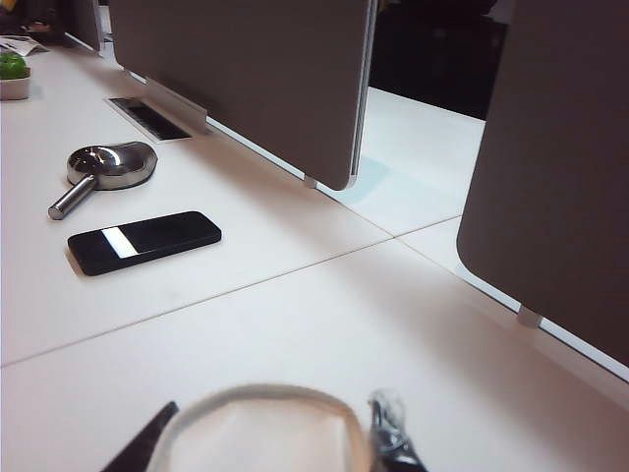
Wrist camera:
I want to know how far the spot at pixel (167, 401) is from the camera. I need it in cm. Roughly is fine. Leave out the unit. 35
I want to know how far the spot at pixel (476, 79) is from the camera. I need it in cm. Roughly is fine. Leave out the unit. 138
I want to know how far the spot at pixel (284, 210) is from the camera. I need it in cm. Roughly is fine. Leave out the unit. 66
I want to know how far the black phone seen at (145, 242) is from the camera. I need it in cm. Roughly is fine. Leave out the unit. 53
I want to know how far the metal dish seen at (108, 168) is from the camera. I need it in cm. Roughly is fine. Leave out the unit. 67
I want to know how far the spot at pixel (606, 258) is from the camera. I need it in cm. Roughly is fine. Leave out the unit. 39
